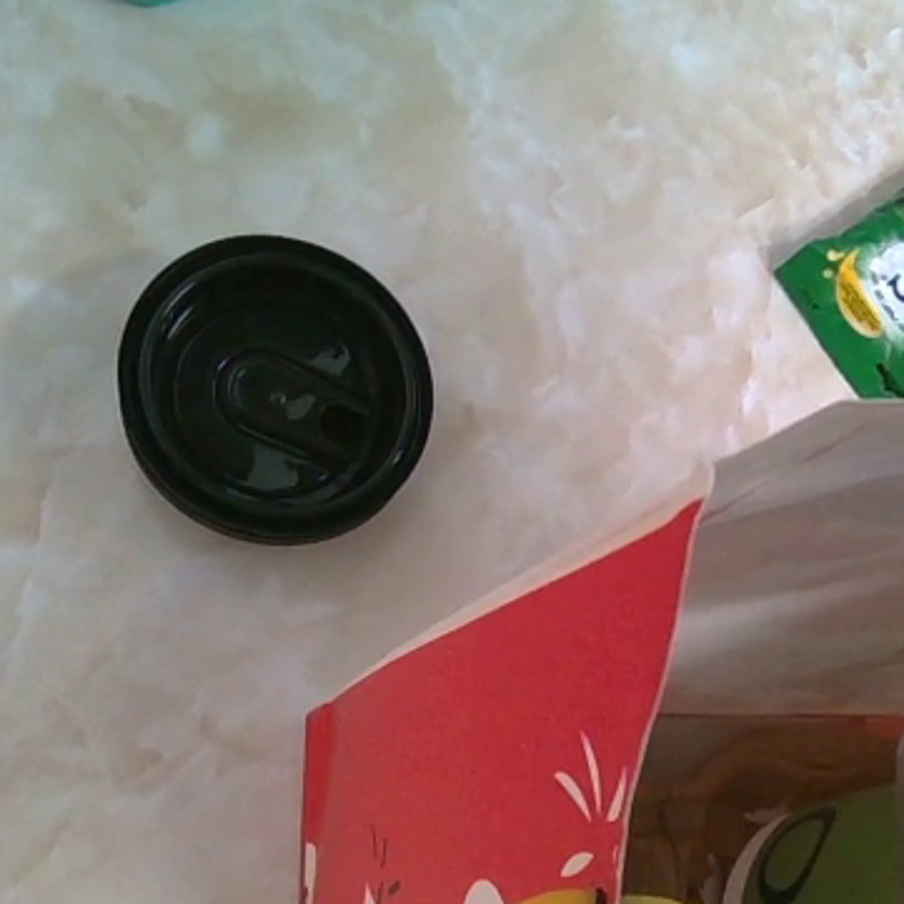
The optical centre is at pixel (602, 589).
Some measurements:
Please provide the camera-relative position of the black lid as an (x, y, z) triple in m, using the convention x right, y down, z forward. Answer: (-0.101, -0.060, 0.304)
